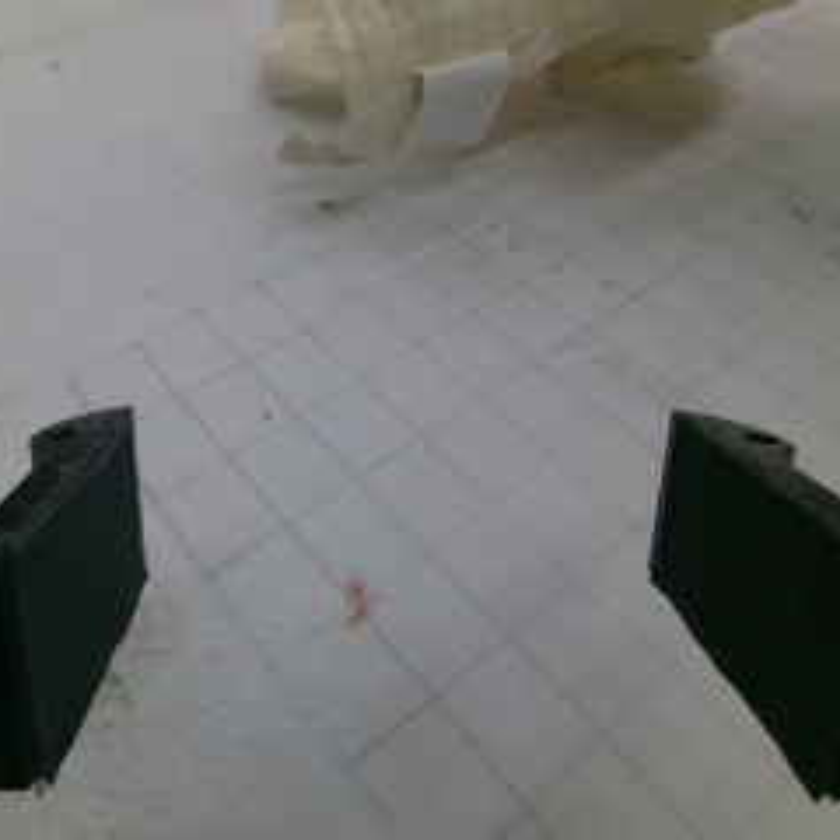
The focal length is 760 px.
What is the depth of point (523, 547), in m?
0.161
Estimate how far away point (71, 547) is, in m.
0.080
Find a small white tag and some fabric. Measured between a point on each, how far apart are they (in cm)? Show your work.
Small white tag: pixel (463, 85), depth ≈ 23.7 cm
Fabric: pixel (348, 50), depth ≈ 23.3 cm
Offset in the image plane ≈ 3.7 cm
Depth offset = 23.7 − 23.3 = 0.4 cm
Straight-line distance = √(offset in the image plane² + depth offset²) = √(3.7² + 0.4²) = 3.7 cm
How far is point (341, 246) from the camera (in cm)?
22.9
